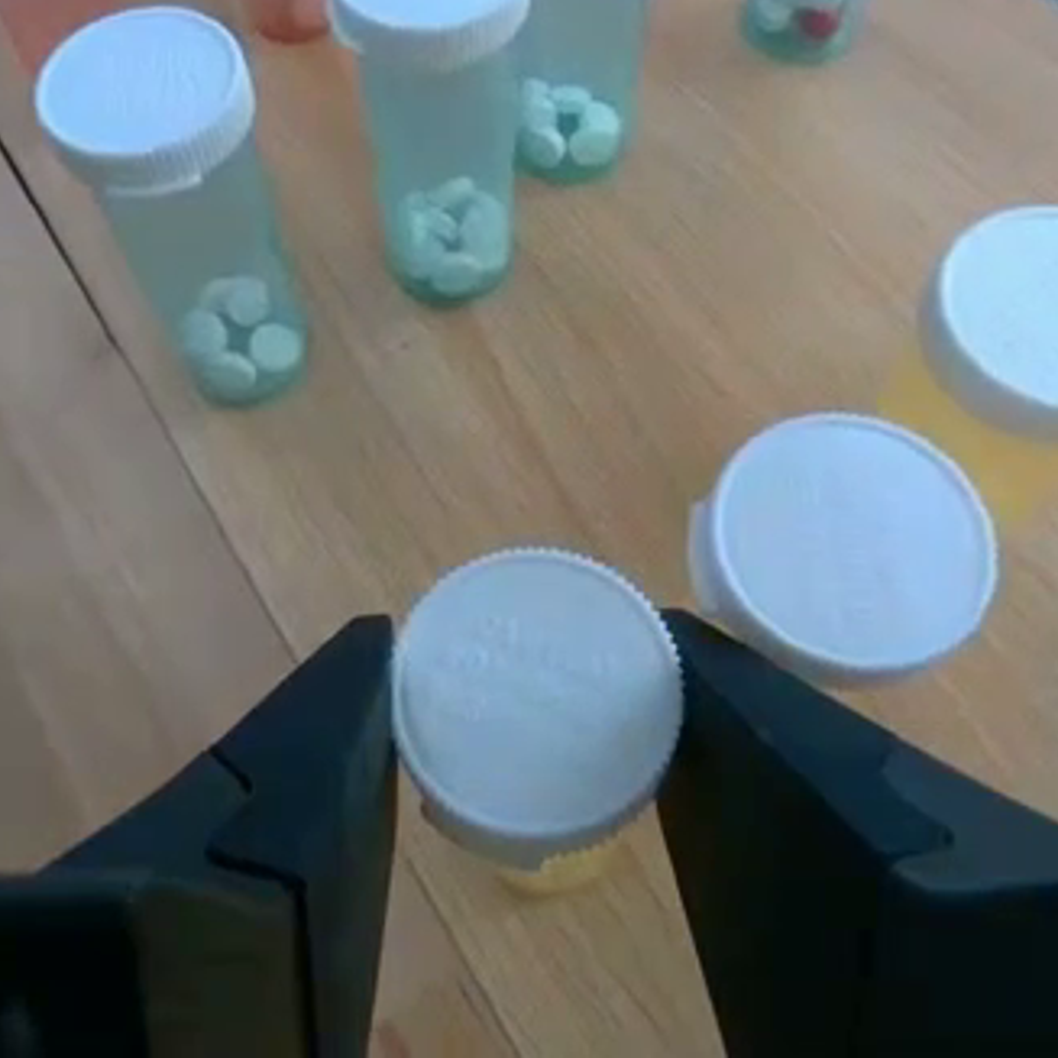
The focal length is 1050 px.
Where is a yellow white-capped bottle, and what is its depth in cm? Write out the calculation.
Location: (545, 846)
Opposite edges: (479, 561), (598, 844)
Size in pixels = √((598 − 479)² + (844 − 561)²) = 307 px
Actual size ≈ 2.6 cm
Distance = focal length × actual size / size in pixels = 1050 × 2.6 / 307 = 8.9 cm
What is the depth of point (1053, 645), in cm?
15.4
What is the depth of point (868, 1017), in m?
0.061
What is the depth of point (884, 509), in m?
0.094
